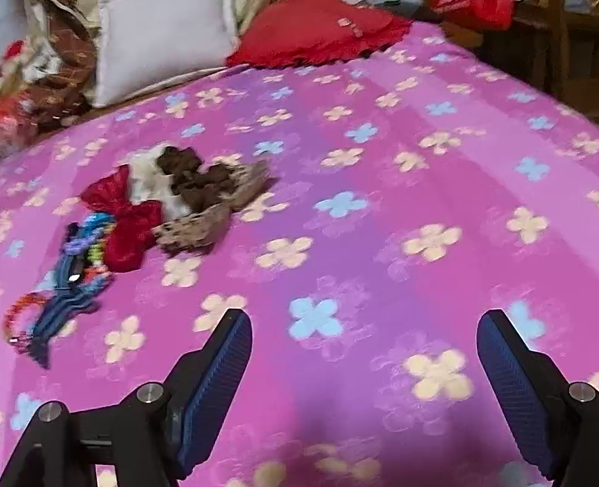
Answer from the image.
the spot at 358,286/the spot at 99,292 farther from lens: the spot at 99,292
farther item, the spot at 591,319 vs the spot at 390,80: the spot at 390,80
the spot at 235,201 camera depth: 34.9 centimetres
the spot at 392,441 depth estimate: 18.2 centimetres
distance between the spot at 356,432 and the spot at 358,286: 10.7 centimetres
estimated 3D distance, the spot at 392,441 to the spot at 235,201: 24.8 centimetres
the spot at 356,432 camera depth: 19.1 centimetres
